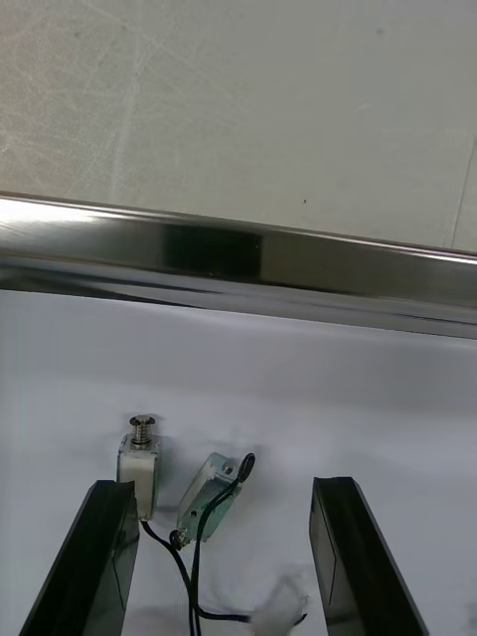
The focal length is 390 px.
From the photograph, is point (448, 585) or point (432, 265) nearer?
point (432, 265)

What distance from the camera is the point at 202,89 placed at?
0.10 meters

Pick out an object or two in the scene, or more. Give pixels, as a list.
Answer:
- thin black wire [194, 570]

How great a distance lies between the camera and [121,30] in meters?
0.10

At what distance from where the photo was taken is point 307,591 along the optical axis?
0.13 meters

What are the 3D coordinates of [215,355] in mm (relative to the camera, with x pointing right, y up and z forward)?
(-4, -13, 112)

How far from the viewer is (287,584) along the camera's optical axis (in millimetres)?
127

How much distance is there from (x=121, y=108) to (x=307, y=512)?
13.0 cm

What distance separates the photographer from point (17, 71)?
0.325 feet

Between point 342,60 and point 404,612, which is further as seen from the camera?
point 342,60

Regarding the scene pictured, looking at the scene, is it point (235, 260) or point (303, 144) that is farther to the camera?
point (303, 144)

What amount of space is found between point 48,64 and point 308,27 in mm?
68

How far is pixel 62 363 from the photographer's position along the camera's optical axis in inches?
4.33

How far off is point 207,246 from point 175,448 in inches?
2.65

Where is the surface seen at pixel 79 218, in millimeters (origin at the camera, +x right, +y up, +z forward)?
(-29, 18, 77)

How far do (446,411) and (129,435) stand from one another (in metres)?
0.10

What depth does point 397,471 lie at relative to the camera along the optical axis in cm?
12.2

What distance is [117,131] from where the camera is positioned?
0.10 metres
